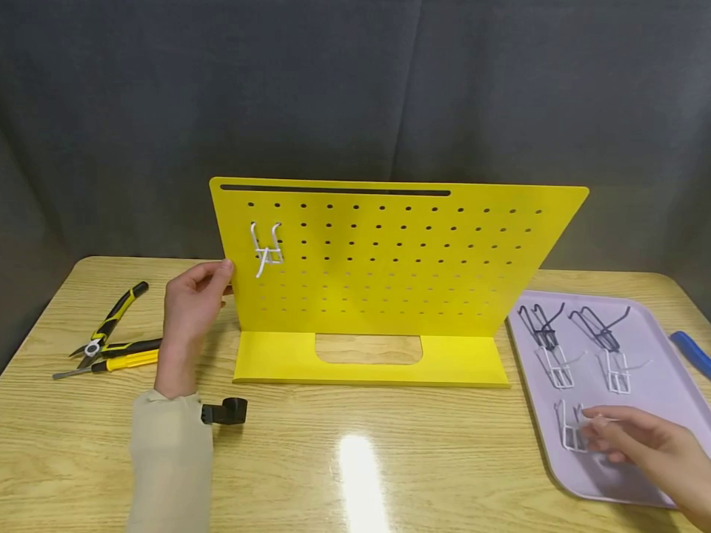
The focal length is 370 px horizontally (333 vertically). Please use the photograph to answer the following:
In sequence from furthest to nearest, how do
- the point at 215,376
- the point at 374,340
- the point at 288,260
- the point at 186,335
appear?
the point at 374,340 > the point at 215,376 > the point at 288,260 > the point at 186,335

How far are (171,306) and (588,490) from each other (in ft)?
1.61

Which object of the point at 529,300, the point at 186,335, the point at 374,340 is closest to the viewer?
the point at 186,335

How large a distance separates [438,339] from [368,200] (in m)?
0.27

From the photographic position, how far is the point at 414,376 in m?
0.49

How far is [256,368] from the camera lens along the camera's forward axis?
18.51 inches

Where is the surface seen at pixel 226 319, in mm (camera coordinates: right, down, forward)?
(-189, 86, 528)

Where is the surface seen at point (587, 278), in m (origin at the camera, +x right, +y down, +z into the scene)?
(0.381, 0.023, 0.654)

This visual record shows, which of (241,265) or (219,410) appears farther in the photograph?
(241,265)

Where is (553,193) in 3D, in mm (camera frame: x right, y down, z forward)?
(187, -77, 374)

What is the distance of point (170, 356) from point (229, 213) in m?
0.16

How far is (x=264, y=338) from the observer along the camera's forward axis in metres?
0.51

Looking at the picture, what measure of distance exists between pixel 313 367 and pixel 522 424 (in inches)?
10.31

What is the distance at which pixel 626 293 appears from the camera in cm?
63.9

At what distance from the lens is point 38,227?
453mm

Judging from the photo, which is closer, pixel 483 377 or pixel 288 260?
pixel 288 260

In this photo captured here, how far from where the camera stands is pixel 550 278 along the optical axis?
650 mm

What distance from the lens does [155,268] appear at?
0.59m

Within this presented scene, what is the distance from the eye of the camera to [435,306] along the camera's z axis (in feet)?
1.61

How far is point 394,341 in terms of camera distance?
529mm

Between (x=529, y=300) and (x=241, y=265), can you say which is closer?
(x=241, y=265)

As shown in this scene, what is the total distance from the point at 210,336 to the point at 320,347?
0.15 meters

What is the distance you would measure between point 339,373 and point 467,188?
29.2 cm
